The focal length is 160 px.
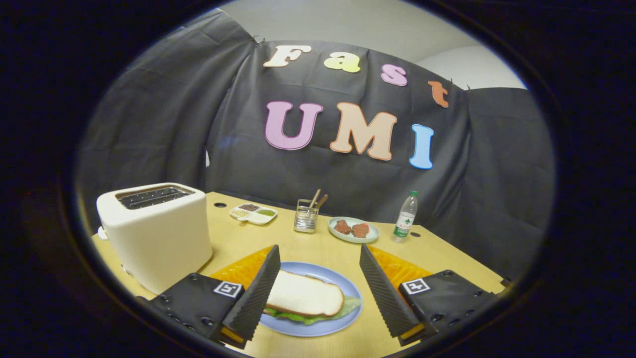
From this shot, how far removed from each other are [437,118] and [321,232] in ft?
3.920

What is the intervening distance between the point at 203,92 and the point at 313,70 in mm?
680

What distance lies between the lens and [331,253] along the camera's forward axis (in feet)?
1.368

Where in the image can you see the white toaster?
(156,233)

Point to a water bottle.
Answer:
(406, 217)

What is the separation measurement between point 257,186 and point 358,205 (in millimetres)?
585

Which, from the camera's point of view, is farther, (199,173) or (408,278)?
(199,173)

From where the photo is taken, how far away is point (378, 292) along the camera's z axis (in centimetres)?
8.1

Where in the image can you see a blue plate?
(343, 286)

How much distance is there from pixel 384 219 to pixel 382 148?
489mm

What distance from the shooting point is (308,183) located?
0.875 m

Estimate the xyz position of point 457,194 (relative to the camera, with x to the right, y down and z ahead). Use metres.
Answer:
(1.049, 0.082, 0.942)

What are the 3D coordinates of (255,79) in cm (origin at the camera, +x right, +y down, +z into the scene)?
(-42.1, -76.0, 74.2)

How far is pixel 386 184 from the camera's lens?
91.6 cm

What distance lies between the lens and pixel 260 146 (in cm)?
81.9

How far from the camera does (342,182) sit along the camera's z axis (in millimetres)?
890

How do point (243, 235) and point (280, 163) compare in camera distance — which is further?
point (280, 163)

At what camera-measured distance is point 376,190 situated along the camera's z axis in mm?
915

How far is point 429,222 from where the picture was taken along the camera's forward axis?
3.124 ft

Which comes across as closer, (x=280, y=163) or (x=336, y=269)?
(x=336, y=269)
